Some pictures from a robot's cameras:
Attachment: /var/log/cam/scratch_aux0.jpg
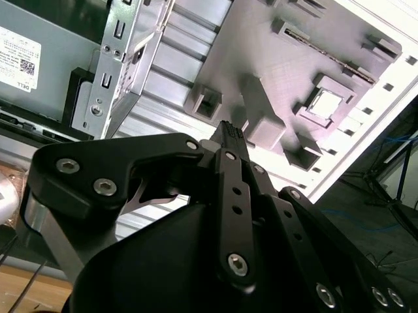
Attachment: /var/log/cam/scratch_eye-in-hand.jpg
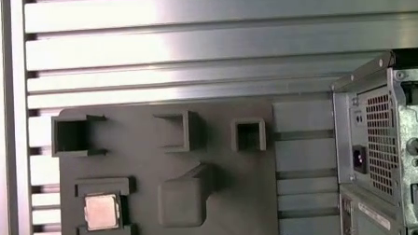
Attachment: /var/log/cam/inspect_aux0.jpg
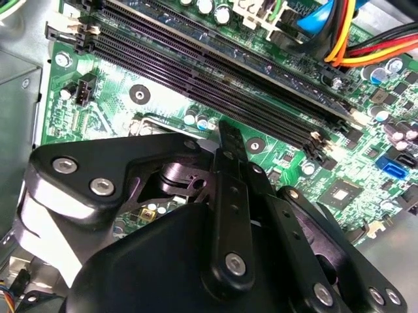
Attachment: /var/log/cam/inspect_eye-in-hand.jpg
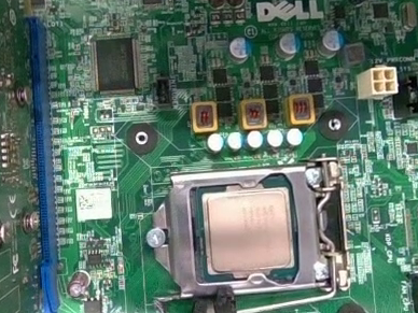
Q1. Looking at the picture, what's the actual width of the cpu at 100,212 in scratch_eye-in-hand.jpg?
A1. 0.035 m

